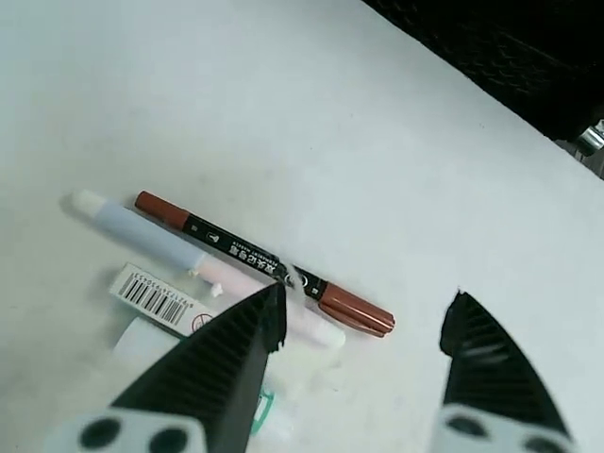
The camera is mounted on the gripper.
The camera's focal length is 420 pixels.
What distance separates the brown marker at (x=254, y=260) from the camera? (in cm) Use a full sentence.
The brown marker at (x=254, y=260) has a depth from the camera of 22.5 centimetres.

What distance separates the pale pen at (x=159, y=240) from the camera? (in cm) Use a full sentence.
The pale pen at (x=159, y=240) has a depth from the camera of 21.7 centimetres.

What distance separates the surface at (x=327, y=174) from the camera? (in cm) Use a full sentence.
The surface at (x=327, y=174) has a depth from the camera of 26.0 centimetres.

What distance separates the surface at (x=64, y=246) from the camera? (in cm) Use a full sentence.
The surface at (x=64, y=246) has a depth from the camera of 20.3 centimetres.

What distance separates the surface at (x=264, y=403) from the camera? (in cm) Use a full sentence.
The surface at (x=264, y=403) has a depth from the camera of 21.1 centimetres.

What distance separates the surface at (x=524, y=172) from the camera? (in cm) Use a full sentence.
The surface at (x=524, y=172) has a depth from the camera of 31.4 centimetres.

